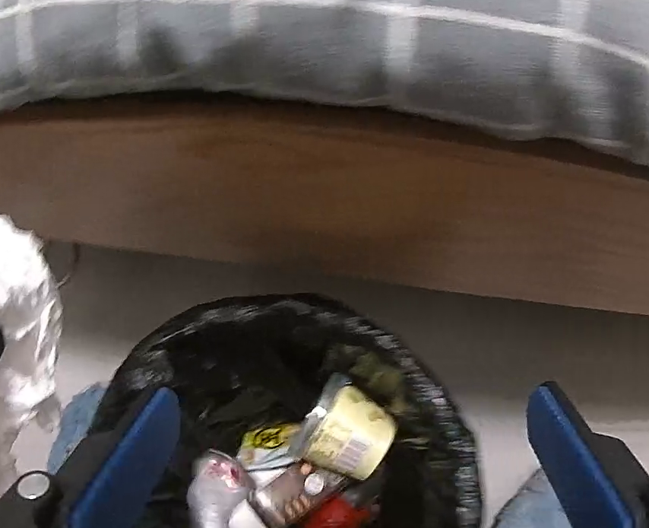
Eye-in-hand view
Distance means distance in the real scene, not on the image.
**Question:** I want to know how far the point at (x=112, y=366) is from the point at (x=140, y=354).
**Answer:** ~32 cm

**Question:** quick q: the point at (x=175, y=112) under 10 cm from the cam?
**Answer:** no

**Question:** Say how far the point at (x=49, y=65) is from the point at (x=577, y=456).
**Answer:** ~21 cm

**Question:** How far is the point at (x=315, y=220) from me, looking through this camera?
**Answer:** ~27 cm

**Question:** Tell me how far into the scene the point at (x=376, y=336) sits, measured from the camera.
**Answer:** ~32 cm

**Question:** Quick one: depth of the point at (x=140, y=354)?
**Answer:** ~32 cm

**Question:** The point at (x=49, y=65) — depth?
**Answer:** ~15 cm

